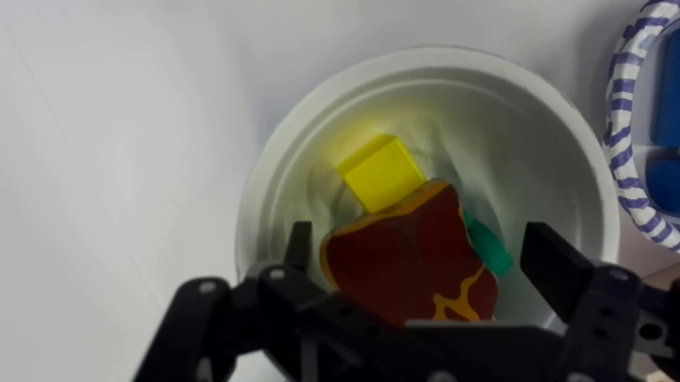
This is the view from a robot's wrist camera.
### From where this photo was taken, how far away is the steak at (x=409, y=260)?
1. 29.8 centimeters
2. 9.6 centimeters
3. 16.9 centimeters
3

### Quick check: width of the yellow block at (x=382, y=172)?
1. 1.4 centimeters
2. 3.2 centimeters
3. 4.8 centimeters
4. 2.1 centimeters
2

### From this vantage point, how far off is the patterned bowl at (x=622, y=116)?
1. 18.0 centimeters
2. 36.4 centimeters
1

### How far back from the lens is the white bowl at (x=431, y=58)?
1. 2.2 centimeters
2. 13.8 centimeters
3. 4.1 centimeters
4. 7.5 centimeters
2

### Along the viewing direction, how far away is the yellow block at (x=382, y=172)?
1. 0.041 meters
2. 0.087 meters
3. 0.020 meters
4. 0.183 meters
4

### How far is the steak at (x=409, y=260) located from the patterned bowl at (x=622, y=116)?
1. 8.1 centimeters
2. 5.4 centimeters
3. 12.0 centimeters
3

